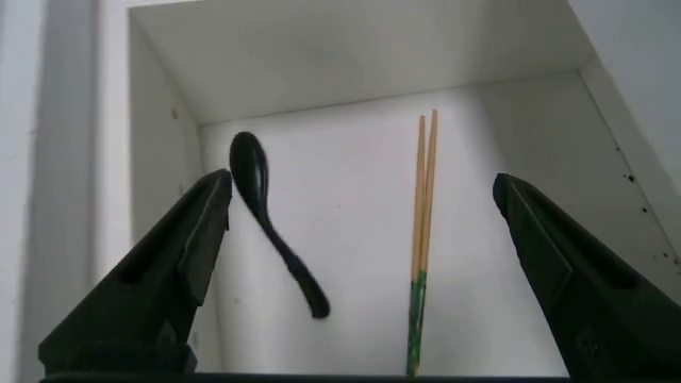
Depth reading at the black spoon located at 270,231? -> 29.5 centimeters
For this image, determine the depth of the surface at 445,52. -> 30.8 centimeters
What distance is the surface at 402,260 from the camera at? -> 28.9 centimeters
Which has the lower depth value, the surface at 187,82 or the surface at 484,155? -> The surface at 187,82
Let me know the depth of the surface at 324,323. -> 26.7 centimeters
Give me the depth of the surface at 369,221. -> 30.1 centimeters
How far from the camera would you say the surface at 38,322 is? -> 12.8 centimeters
